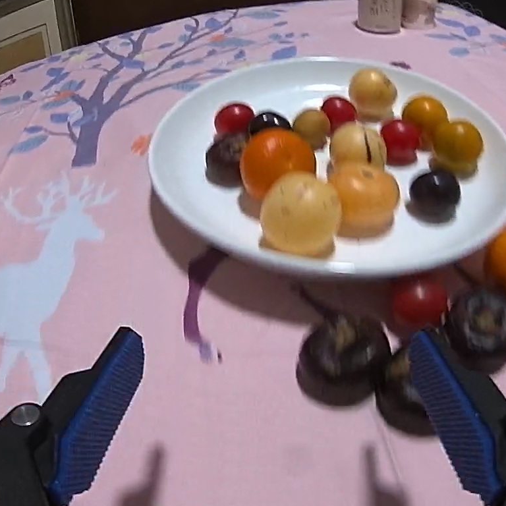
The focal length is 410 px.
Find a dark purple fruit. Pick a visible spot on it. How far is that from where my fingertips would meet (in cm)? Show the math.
Where the fingertips would meet: pixel (274, 334), depth ≈ 13.1 cm
Dark purple fruit: pixel (433, 191), depth ≈ 23.0 cm
Ahead = object depth - fingertip depth = 23.0 - 13.1 = 9.9 cm
Right of the fingertips ≈ 9.5 cm
Down from the fingertips ≈ -5.7 cm
Straight-line distance = √(ahead² + right² + down²) = √(9.9² + 9.5² + (-5.7)²) = 14.9 cm
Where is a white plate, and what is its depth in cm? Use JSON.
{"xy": [286, 87], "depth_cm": 35.5}
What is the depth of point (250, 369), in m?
0.188
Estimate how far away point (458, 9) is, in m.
0.603
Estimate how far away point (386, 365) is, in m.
0.168
